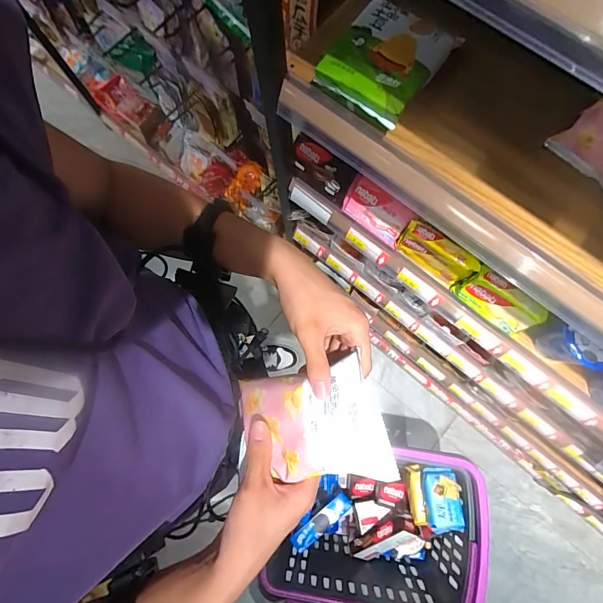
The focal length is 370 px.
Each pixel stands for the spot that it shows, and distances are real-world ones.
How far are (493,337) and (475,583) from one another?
0.70 meters

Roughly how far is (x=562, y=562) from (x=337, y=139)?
169.1 cm

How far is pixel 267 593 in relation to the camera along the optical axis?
931 mm

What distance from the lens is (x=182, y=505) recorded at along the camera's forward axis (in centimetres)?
34.0

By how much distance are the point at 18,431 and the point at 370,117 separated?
44.8 cm

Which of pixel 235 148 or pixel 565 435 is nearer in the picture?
pixel 565 435

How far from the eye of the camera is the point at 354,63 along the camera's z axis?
1.398 ft

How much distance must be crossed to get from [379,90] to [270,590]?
44.20 inches

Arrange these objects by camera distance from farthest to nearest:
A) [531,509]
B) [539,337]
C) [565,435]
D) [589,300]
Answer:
1. [531,509]
2. [565,435]
3. [539,337]
4. [589,300]

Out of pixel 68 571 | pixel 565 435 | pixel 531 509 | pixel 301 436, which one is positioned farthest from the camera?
pixel 531 509

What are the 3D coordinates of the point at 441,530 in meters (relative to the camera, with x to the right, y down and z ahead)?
(0.378, 0.616, 0.988)

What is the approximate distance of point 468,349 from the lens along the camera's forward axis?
832 mm

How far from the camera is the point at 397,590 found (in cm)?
101.0

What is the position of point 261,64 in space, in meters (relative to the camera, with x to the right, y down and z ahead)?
(-0.054, -0.324, 0.501)

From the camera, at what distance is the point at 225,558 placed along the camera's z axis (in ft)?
1.02

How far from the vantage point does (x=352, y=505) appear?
46.53 inches

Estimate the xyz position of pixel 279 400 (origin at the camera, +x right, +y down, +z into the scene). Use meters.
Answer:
(-0.022, 0.097, 0.360)

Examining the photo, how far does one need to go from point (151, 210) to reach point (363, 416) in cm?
30.8

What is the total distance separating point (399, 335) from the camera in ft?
3.72

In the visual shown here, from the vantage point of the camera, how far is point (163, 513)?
12.43 inches

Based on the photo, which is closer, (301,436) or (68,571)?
(68,571)

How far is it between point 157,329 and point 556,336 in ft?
2.00

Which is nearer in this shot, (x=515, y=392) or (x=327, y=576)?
(x=515, y=392)
